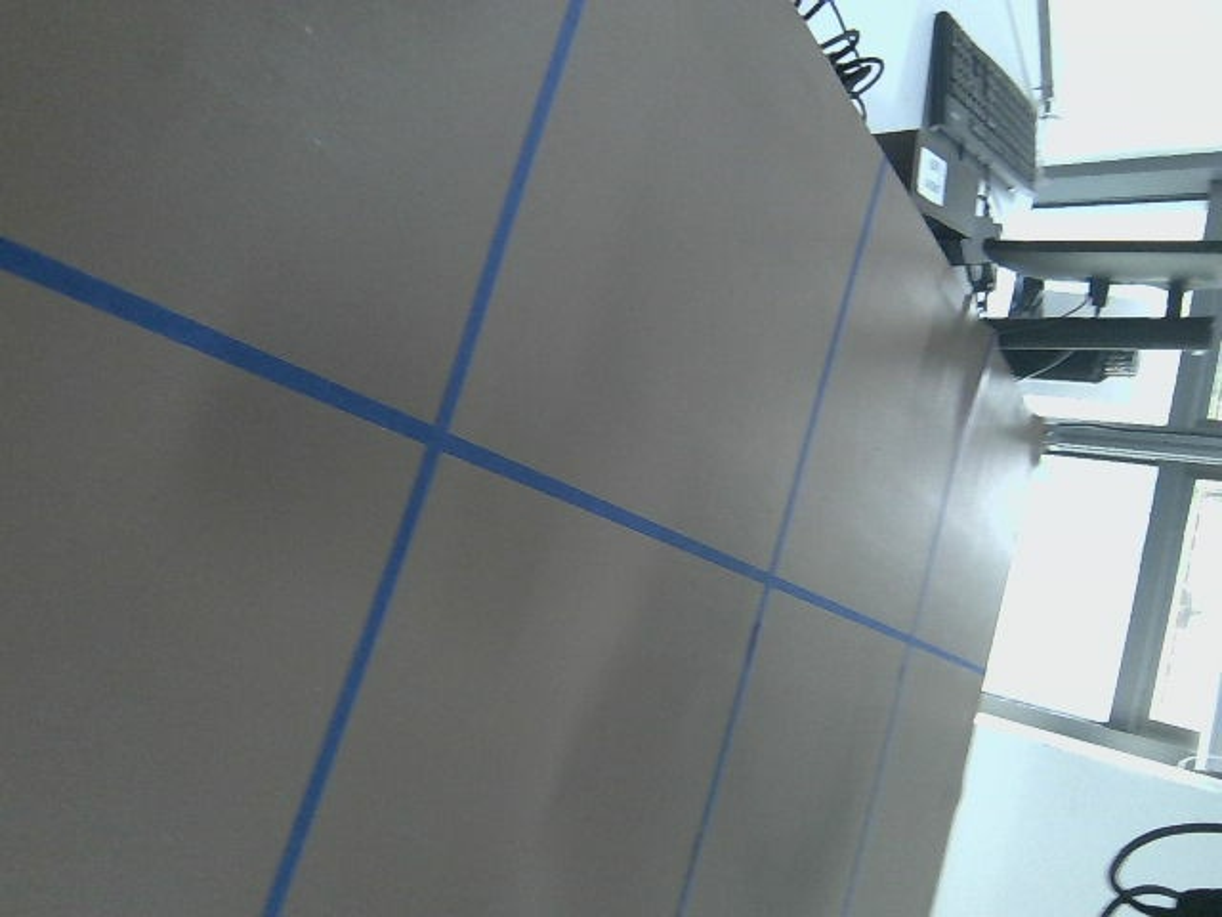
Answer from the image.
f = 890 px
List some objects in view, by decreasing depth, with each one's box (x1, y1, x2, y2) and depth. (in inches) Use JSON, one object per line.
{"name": "black keyboard", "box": [926, 11, 1037, 189], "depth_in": 40.0}
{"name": "black cable", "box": [962, 262, 997, 315], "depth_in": 37.0}

